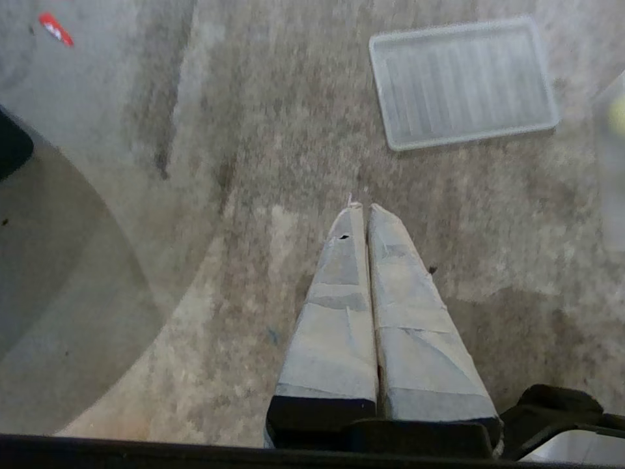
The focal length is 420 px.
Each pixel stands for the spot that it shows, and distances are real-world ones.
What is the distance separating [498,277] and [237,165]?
1.375ft

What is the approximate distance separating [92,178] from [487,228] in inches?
23.08

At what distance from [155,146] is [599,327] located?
0.71 meters

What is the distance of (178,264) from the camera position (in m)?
0.61

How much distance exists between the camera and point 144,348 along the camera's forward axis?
1.932 feet

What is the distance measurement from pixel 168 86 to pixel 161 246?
0.24 metres

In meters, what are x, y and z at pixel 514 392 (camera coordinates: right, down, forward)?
(0.291, 0.228, 0.594)

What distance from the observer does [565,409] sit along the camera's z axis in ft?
1.58

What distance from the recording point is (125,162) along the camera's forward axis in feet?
2.05

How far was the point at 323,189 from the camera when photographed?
626mm

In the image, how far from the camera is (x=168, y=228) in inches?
24.10

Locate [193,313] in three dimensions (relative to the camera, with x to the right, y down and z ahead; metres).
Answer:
(-0.168, 0.112, 0.597)

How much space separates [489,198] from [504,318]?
179mm

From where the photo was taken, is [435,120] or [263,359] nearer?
[263,359]

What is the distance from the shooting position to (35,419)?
574 mm

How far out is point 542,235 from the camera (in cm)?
62.6

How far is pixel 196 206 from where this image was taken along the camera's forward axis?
618 mm

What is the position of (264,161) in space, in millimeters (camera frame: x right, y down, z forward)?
(-72, -108, 630)

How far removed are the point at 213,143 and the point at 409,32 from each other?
0.35 metres

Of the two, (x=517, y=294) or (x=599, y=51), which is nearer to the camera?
(x=517, y=294)

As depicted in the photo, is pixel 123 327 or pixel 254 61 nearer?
pixel 123 327
